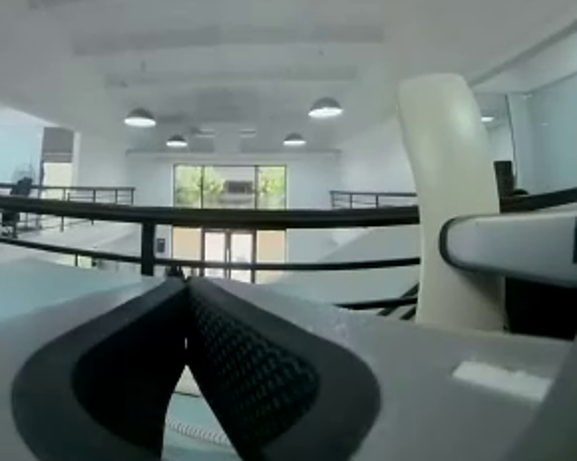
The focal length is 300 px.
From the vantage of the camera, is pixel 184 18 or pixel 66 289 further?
pixel 184 18

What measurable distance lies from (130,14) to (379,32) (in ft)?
13.863

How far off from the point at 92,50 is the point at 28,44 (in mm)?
1170

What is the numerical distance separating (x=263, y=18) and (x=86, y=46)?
126.11 inches

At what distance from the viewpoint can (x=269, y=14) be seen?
3.832 meters

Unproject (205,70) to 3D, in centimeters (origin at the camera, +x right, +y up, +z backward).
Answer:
(-151.2, 310.9, -517.9)

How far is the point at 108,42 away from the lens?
3.743m

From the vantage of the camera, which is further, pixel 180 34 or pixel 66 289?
pixel 180 34

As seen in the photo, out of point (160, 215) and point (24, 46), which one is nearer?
point (160, 215)

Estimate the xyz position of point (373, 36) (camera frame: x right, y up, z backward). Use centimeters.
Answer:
(164.0, 310.5, -453.8)

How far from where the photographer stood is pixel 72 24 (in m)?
3.108

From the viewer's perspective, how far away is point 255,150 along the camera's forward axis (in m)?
7.226

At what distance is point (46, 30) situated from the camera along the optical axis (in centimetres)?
292.1

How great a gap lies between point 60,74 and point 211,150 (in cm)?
391.4

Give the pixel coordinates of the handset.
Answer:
[450,191]

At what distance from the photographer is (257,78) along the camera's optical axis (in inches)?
211.88

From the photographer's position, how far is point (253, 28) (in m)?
4.183

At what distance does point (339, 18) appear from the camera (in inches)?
161.81
